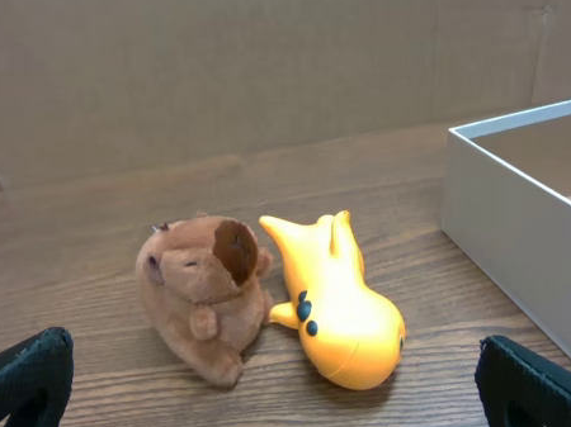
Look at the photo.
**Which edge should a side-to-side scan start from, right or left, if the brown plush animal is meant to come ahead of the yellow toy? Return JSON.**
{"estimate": "left"}

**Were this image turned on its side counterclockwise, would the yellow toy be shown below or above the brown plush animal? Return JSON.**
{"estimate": "above"}

